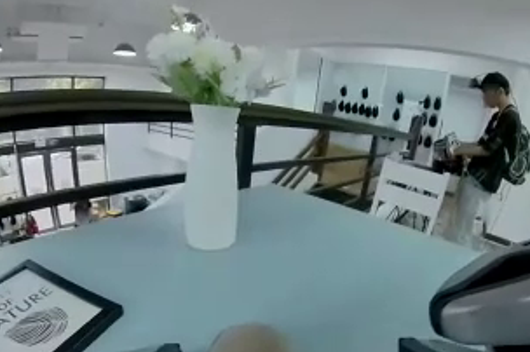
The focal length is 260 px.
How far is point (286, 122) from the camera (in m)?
1.03
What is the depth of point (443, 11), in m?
2.50
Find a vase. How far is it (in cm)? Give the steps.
Location: (210, 178)
Edge pixels: (187, 177), (236, 177)
Size in pixels = 236 − 187 = 49 px
Real size ≈ 8.0 cm
Depth = focal length × real size / size in pixels = 260 × 8.0 / 49 = 42.4 cm
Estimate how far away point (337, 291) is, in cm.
38.4
